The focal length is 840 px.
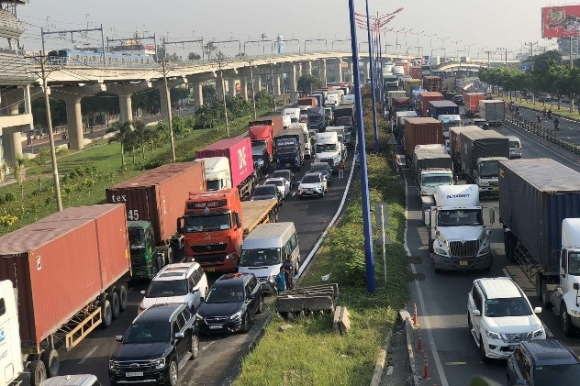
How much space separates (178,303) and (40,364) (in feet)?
13.4

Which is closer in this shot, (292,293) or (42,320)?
(42,320)

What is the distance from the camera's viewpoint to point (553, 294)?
21547 millimetres

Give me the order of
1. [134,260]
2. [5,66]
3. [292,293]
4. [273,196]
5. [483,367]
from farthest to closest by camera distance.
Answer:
[5,66], [273,196], [134,260], [292,293], [483,367]

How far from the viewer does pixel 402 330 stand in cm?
2150

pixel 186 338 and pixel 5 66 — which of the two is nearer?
pixel 186 338

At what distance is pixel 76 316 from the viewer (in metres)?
22.2

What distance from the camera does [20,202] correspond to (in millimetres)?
46500

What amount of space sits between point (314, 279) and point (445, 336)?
281 inches

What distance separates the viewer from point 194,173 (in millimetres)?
37250

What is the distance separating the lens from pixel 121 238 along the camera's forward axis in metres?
25.8

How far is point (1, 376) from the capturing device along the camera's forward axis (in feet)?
54.3

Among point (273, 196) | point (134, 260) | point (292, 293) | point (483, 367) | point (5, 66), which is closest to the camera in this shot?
point (483, 367)

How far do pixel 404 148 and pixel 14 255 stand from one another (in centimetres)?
4718

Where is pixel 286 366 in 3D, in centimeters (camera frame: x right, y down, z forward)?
(-7, 366, 1761)

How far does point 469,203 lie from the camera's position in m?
28.7

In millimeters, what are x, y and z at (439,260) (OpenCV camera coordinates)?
(4847, 2207, 27156)

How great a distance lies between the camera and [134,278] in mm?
28578

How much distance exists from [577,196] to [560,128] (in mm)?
58917

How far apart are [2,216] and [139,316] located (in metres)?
23.8

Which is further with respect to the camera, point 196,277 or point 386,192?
point 386,192

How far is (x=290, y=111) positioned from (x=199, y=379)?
62.0m

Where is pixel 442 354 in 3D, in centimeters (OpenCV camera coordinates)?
(355, 375, 1941)
